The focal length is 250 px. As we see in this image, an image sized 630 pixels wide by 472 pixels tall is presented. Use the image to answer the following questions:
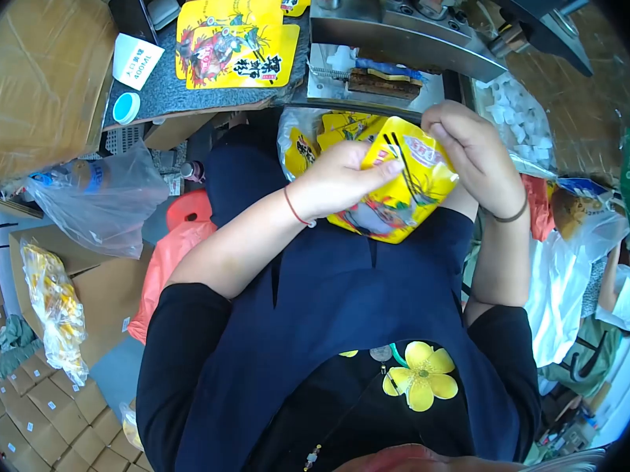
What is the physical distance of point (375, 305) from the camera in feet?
0.831

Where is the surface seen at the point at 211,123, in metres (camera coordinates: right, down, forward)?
(-0.418, -0.466, 0.861)

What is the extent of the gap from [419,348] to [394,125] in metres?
0.233

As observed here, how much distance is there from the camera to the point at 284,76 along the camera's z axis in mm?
293

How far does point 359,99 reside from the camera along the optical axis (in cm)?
31.5

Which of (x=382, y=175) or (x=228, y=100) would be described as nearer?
(x=382, y=175)

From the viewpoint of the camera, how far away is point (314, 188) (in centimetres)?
24.9

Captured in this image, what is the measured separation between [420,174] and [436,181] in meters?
0.023

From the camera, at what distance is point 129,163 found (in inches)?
21.53

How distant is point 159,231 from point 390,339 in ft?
4.152

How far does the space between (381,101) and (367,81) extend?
43mm

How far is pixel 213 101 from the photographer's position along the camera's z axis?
0.311m

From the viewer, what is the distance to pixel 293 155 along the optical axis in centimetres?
43.8

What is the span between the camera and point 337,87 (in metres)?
0.310

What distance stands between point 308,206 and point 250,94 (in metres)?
0.207

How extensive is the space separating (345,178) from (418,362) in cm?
20.6

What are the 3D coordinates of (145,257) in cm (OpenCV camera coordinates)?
(-87.0, 10.9, 103.6)

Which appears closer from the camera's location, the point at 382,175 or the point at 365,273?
the point at 382,175

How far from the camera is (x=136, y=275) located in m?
0.943

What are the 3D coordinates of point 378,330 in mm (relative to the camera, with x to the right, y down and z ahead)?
(67, 100, 238)
